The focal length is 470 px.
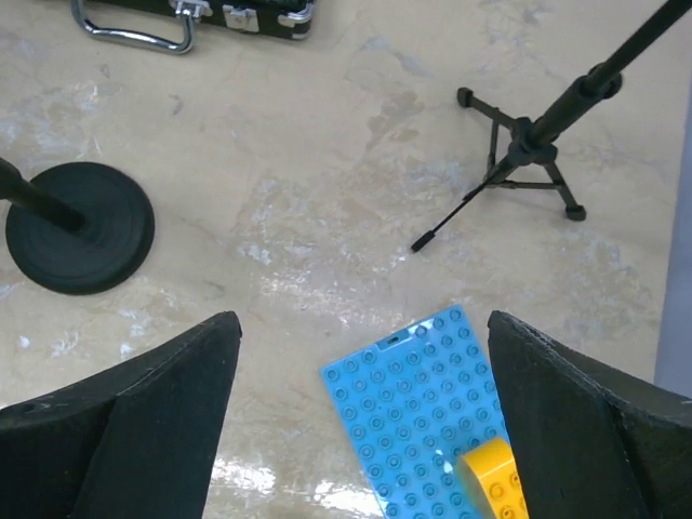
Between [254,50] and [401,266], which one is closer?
[401,266]

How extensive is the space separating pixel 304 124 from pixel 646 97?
1.141ft

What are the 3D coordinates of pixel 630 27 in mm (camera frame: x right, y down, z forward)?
(300, -244, 479)

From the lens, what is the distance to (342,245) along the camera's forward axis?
40.9cm

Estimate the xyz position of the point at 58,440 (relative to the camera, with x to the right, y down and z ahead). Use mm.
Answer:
(-40, 25, 66)

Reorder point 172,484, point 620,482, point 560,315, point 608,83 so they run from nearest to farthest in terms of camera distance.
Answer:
point 620,482
point 172,484
point 608,83
point 560,315

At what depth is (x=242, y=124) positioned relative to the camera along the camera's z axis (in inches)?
16.70

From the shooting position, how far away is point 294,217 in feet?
1.35

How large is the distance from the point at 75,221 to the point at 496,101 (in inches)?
15.14

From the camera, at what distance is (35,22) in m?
0.43

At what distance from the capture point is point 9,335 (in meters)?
0.38

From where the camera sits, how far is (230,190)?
41.2 cm

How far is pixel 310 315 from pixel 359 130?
17.4cm

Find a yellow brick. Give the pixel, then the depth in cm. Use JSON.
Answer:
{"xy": [495, 481], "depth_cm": 30.7}

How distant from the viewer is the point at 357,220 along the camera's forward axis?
1.362 ft

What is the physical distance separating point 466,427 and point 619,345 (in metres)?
0.17

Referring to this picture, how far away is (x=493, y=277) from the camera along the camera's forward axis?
0.41m

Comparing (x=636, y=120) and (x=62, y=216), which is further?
(x=636, y=120)
